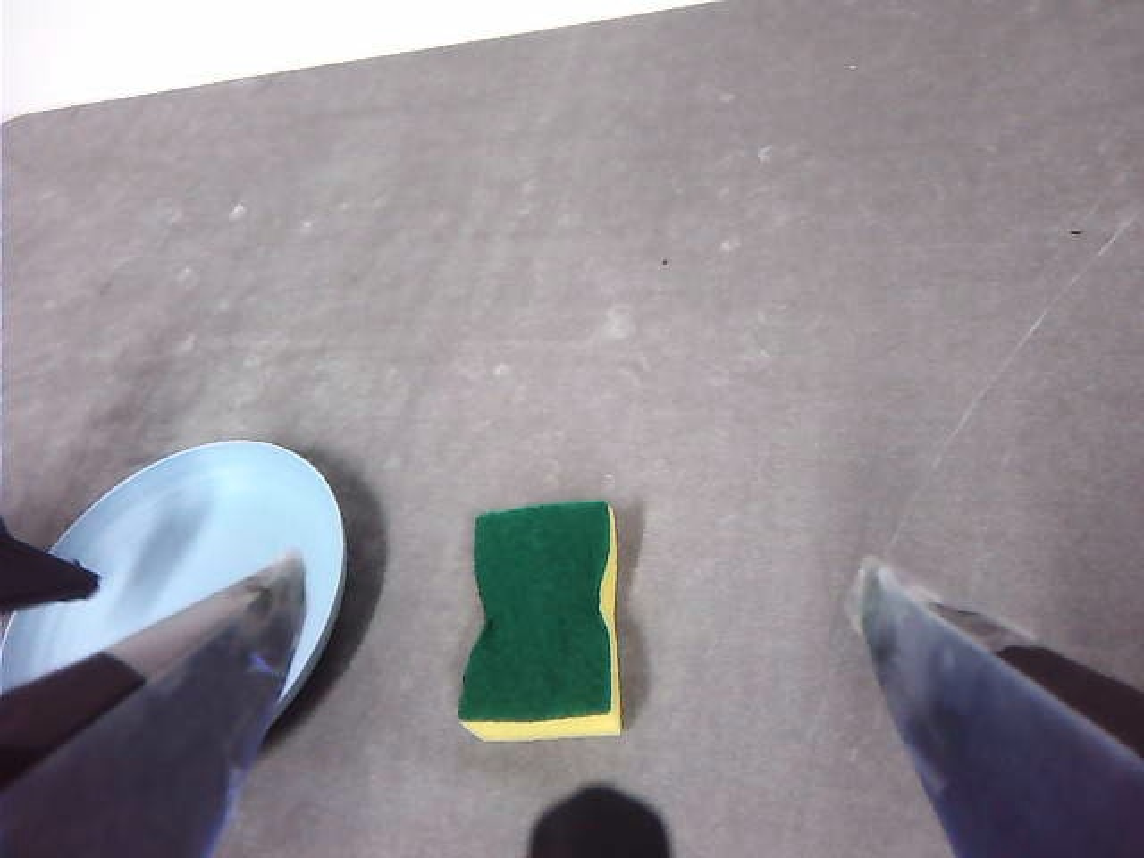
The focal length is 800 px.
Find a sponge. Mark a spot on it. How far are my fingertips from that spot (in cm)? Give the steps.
Where the fingertips would meet: pixel (585, 582), depth: about 13.4 cm
Sponge: pixel (540, 617), depth: about 35.8 cm
Forward = object depth - fingertip depth = 35.8 - 13.4 = 22.4 cm
Right of the fingertips: about -2.0 cm
Down from the fingertips: about 5.9 cm
Straight-line distance = sqrt(forward^2 + right^2 + down^2) = sqrt(22.4^2 + (-2.0)^2 + 5.9^2) = 23.3 cm
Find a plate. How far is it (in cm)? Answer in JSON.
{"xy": [199, 538], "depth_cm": 46.5}
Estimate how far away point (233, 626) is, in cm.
10.4
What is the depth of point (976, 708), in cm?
10.0
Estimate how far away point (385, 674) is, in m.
0.396
